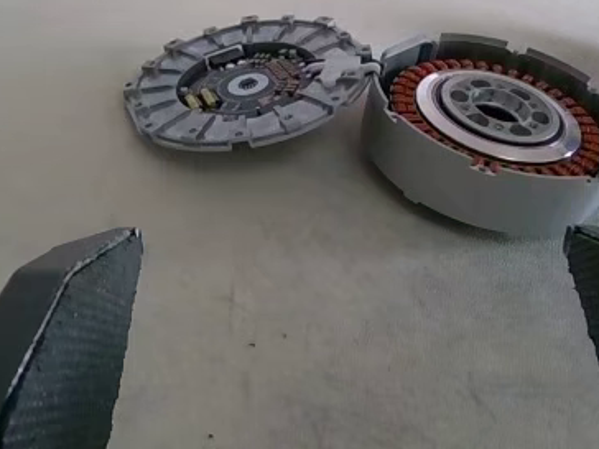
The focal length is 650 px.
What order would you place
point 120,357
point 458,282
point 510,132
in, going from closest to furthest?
point 120,357 → point 458,282 → point 510,132

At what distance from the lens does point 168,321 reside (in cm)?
16.2

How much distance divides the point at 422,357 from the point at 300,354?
3.1cm

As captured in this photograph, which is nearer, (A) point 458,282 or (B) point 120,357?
(B) point 120,357

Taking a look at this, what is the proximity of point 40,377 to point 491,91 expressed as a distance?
0.655 feet

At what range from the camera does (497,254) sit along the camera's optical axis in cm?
20.0

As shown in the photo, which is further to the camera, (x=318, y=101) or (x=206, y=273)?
(x=318, y=101)

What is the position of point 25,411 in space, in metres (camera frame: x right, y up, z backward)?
(-0.026, -0.018, -0.063)

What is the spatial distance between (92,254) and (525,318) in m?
0.134

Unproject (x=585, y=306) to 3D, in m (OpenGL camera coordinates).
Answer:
(0.043, -0.012, -0.099)

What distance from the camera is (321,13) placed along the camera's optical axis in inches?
12.42

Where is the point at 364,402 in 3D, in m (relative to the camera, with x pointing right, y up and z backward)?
(0.015, -0.041, -0.154)

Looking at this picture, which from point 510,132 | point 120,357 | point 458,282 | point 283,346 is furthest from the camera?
point 510,132

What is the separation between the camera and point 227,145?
0.198 m

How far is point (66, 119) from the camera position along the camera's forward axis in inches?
8.67

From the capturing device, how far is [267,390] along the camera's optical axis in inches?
5.98

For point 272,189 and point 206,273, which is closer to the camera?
point 206,273

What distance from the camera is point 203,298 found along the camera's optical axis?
0.558ft

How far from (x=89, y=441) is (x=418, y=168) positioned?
14.3 cm

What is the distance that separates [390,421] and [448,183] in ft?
0.252

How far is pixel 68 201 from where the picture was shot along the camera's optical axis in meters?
0.190

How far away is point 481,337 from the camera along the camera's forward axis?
17.4 centimetres

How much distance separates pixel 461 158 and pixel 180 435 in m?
0.109
